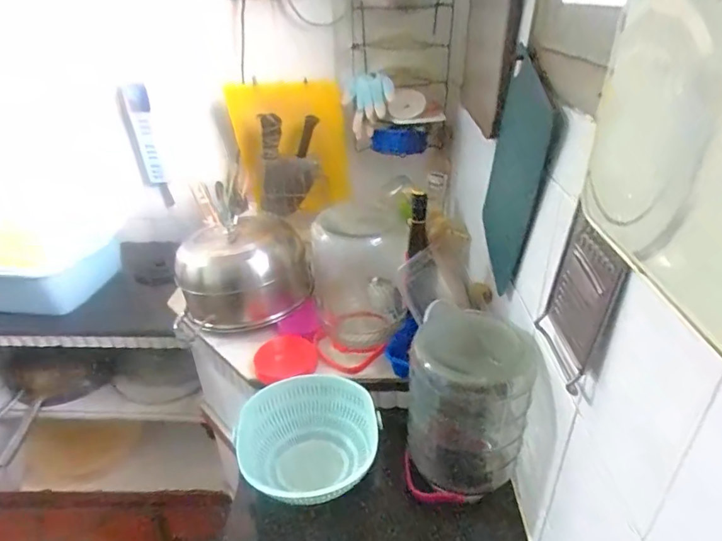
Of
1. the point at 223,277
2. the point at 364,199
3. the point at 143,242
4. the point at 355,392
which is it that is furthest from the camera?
the point at 143,242

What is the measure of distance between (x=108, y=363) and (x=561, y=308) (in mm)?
1272

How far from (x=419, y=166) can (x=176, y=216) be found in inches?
30.70

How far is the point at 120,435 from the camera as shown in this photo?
60.81 inches

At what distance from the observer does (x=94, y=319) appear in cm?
115.4

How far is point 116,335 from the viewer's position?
113.9 cm

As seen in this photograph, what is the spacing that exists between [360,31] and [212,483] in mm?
1412

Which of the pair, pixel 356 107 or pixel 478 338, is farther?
pixel 356 107

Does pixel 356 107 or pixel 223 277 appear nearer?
pixel 223 277

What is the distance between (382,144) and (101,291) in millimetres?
803

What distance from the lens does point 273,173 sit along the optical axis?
117.6cm

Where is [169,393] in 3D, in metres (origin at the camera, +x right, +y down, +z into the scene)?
(-0.560, 0.361, 1.384)

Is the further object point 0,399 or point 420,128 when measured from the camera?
point 0,399

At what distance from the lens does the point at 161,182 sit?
1.453 metres

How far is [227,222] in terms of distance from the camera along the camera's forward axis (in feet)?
3.553

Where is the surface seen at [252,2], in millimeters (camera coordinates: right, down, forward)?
(-282, -695, 1224)

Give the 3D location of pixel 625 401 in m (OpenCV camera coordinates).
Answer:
(0.345, 0.171, 0.615)

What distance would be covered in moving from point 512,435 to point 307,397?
0.362 m

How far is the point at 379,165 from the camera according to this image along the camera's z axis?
1.280 meters

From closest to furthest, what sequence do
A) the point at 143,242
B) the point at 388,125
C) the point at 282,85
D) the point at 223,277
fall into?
the point at 223,277 < the point at 282,85 < the point at 388,125 < the point at 143,242

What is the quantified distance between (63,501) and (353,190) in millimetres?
1368

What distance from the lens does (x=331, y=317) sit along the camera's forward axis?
3.235ft

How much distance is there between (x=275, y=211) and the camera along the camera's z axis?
51.85 inches
